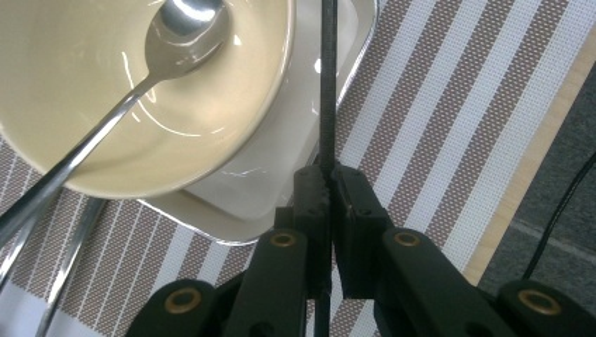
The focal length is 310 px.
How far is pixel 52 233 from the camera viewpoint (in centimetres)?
18.8

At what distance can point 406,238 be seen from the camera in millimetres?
72

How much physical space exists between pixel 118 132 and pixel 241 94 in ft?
0.20

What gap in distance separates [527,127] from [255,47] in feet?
0.46

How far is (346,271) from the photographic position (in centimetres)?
7.8

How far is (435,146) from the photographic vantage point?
15.7cm

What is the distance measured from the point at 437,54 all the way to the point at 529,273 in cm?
85.1

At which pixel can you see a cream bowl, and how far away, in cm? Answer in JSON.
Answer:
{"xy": [82, 97], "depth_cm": 13.9}

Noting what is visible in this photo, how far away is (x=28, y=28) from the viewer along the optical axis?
4.86 inches

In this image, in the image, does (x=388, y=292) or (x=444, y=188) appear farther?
(x=444, y=188)

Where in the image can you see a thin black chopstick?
(326, 84)

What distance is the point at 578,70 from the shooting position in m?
0.17

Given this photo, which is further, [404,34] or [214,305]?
[404,34]

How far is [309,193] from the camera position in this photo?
3.49 inches

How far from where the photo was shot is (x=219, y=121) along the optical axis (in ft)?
0.52

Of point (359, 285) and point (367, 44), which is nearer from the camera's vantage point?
point (359, 285)

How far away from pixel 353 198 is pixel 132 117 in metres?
0.13

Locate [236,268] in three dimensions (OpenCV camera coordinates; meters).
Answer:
(-0.034, 0.056, 0.173)

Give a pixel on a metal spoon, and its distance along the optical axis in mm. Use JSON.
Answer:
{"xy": [184, 21], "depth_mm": 143}

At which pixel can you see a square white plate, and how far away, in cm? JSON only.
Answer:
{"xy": [281, 174], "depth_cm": 16.5}

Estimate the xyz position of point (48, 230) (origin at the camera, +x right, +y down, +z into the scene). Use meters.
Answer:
(-0.155, 0.038, 0.188)
